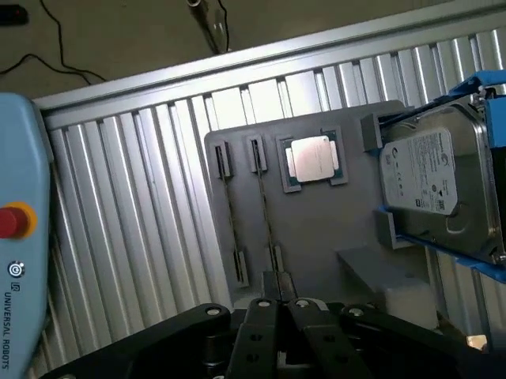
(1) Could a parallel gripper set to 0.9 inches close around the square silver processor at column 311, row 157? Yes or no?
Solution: No
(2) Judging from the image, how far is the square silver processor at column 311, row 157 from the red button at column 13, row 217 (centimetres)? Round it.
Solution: 29 centimetres
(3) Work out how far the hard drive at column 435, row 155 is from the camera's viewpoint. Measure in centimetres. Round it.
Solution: 21 centimetres
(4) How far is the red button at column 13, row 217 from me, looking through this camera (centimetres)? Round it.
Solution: 29 centimetres
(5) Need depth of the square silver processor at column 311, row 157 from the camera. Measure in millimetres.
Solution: 307 millimetres
